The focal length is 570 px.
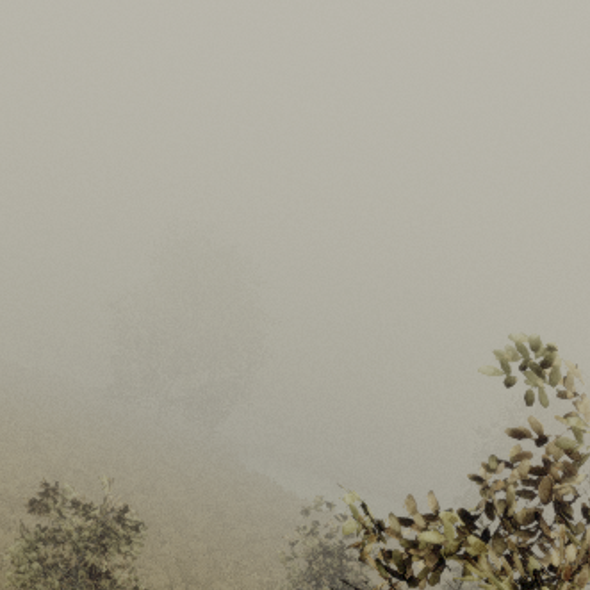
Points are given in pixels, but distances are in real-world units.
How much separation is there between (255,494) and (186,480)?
622 centimetres

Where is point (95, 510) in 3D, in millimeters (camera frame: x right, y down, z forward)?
(-3795, 4076, 10300)

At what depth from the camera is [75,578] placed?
1008cm

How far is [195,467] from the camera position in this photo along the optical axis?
3481cm

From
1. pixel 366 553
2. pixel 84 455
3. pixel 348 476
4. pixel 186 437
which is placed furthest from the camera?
pixel 348 476

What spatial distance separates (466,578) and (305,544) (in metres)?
12.1

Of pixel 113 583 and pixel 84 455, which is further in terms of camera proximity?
pixel 84 455

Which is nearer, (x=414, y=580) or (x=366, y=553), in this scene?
(x=414, y=580)

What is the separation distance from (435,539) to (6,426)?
2829 centimetres

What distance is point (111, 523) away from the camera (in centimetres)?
1092

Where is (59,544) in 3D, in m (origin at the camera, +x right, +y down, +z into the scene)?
(-4.35, 4.60, 9.97)

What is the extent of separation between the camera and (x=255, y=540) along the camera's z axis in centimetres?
2326

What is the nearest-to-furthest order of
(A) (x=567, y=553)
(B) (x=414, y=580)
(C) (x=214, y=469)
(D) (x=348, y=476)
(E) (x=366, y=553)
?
(A) (x=567, y=553), (B) (x=414, y=580), (E) (x=366, y=553), (C) (x=214, y=469), (D) (x=348, y=476)

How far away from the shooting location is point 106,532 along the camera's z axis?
35.7 feet

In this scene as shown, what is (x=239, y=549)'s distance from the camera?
69.1ft

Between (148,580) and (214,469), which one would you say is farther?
(214,469)

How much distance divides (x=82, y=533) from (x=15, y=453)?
1319 cm

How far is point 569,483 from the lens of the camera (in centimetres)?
409

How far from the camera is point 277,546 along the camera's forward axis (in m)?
24.7
